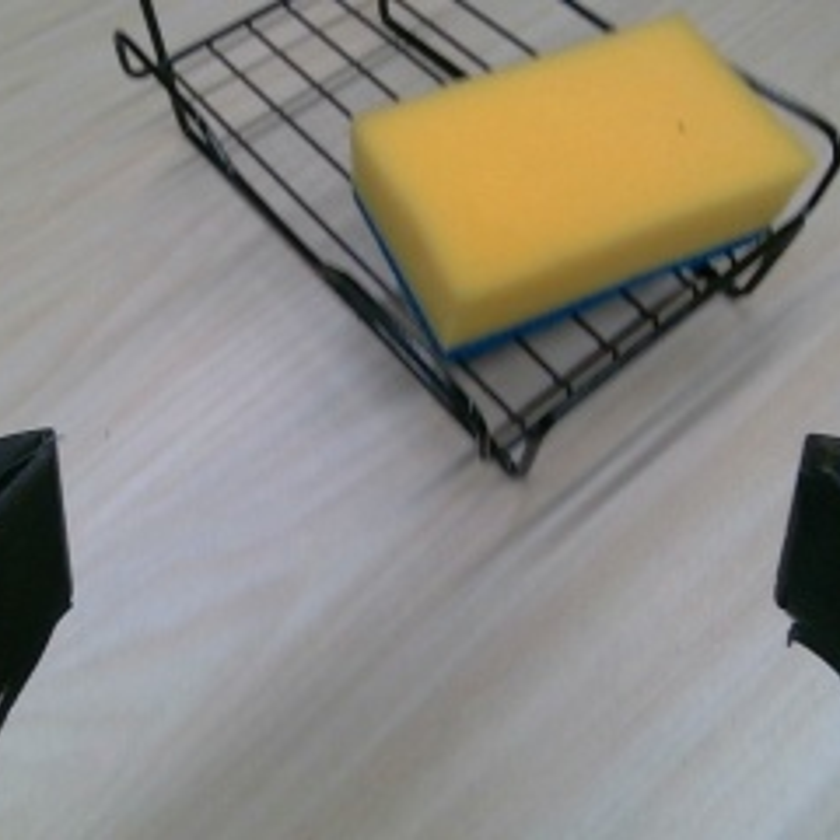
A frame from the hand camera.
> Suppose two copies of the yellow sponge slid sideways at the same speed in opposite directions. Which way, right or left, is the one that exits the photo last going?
Left
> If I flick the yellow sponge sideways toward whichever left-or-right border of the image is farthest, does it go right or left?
Left
